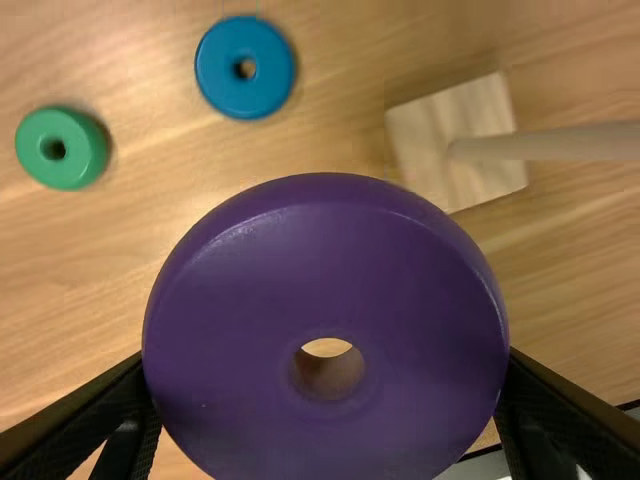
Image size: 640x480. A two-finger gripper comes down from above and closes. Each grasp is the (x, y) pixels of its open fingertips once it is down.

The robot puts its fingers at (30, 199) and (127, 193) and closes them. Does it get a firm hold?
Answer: No

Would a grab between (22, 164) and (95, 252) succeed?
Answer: No

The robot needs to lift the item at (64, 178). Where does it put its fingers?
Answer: [[63, 94], [76, 203]]

